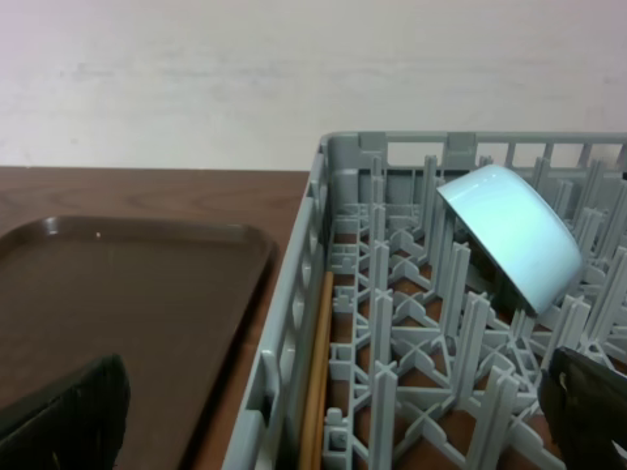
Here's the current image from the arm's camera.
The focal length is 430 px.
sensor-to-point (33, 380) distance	0.31 metres
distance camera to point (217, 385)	0.31 metres
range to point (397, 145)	0.49 metres
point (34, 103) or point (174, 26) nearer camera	point (174, 26)
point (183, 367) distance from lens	0.32 metres
